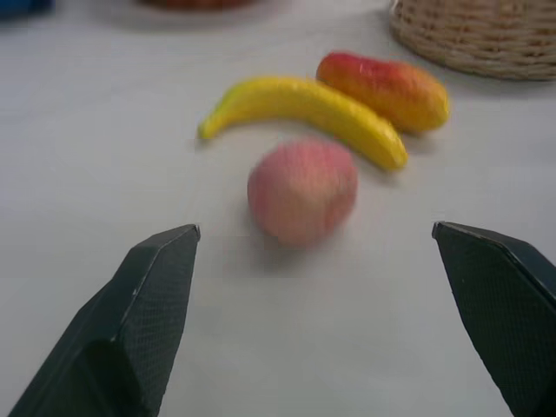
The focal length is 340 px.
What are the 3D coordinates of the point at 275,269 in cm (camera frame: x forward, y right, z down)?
(18.2, -0.1, 3.2)

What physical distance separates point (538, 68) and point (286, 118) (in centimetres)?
23.3

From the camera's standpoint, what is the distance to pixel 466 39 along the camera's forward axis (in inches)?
12.68

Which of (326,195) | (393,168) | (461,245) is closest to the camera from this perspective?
(461,245)

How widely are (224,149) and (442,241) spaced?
0.584ft

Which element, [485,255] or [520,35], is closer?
[485,255]

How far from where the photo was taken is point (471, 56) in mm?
324

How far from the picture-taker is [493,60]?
0.313m

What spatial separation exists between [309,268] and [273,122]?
13.2cm

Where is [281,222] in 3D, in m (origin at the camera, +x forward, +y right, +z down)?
(0.180, 0.002, 0.007)

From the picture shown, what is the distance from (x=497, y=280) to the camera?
0.073 meters

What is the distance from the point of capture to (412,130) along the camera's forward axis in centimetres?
25.8

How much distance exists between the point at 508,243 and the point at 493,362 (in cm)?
2.7

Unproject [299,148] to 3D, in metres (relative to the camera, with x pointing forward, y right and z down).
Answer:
(0.175, 0.011, -0.031)

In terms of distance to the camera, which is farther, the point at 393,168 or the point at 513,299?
the point at 393,168

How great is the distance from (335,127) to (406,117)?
0.052m

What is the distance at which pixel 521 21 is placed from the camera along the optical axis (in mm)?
285

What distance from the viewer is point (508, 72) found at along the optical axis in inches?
12.26

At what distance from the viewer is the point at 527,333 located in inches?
2.53

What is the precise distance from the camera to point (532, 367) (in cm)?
6.3

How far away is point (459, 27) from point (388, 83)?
145 millimetres

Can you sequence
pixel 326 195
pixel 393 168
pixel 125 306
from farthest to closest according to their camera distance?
pixel 393 168 → pixel 326 195 → pixel 125 306
